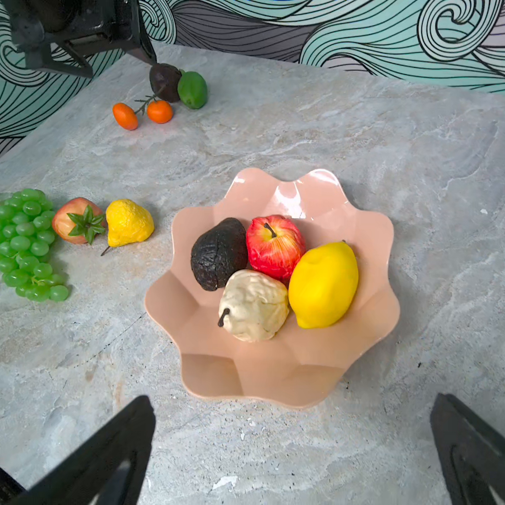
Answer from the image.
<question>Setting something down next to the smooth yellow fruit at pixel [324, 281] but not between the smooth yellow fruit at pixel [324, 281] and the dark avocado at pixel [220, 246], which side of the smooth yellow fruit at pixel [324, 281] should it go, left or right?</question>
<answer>right</answer>
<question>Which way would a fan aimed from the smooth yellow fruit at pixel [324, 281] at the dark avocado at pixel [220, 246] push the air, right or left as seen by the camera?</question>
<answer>left</answer>
